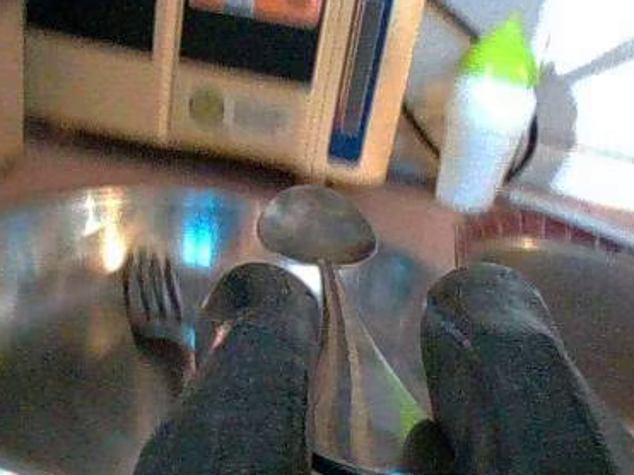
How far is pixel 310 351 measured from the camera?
0.080m

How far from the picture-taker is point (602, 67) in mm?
492

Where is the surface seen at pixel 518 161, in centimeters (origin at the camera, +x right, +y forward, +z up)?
(14.6, 49.7, 5.5)

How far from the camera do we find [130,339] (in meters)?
0.230

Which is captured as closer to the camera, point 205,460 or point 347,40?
point 205,460

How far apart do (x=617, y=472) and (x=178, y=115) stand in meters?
0.339

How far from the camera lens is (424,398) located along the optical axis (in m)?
0.095

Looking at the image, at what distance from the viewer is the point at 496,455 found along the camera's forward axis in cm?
6.4

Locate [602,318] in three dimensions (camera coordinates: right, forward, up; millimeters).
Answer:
(188, 446, -53)

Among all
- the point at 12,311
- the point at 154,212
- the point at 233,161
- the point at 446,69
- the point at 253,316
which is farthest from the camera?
the point at 446,69

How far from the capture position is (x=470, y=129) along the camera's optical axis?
413mm

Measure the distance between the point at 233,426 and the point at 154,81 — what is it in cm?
32.8

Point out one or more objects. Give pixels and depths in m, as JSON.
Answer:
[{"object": "metal spoon", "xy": [318, 224], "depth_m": 0.166}]

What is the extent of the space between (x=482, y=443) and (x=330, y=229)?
0.099m

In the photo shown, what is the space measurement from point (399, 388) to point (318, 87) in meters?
0.280

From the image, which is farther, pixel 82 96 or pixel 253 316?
pixel 82 96

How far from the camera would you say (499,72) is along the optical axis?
1.318 ft

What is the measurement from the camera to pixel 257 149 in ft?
1.228
